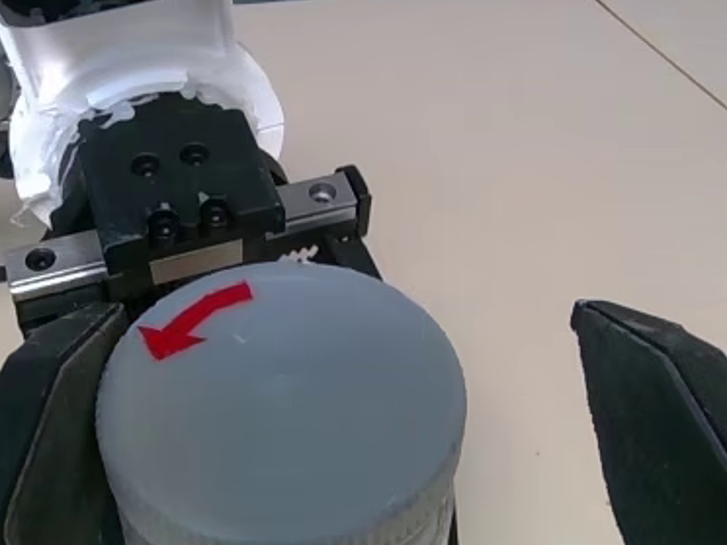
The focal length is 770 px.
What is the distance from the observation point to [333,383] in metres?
0.103

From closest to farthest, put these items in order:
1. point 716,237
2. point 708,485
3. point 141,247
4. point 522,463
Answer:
point 708,485 < point 141,247 < point 522,463 < point 716,237

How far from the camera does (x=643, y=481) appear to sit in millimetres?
103

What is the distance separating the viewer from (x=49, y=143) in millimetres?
156

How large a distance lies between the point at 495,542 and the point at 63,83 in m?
0.265

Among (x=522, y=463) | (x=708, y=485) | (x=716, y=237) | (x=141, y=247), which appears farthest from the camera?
(x=716, y=237)

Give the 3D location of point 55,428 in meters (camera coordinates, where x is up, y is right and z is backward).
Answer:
(-0.018, -0.036, -0.087)

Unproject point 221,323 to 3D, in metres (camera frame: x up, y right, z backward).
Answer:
(-0.007, -0.021, -0.110)

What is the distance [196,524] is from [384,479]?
0.075 ft

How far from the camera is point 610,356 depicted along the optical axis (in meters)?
0.115

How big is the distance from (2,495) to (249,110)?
0.111 metres

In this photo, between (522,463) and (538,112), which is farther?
(538,112)

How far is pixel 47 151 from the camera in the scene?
0.157 m

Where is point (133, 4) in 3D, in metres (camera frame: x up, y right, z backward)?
(0.052, -0.045, -0.146)

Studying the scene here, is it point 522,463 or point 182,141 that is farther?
point 522,463

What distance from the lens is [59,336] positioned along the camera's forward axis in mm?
100

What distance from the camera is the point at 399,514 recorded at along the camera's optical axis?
0.295 feet

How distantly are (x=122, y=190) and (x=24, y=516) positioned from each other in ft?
0.257

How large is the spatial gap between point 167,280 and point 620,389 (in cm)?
8.4

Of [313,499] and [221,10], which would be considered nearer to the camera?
[313,499]

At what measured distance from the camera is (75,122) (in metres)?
0.153

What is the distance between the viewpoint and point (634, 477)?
0.106m

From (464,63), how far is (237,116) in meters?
0.547
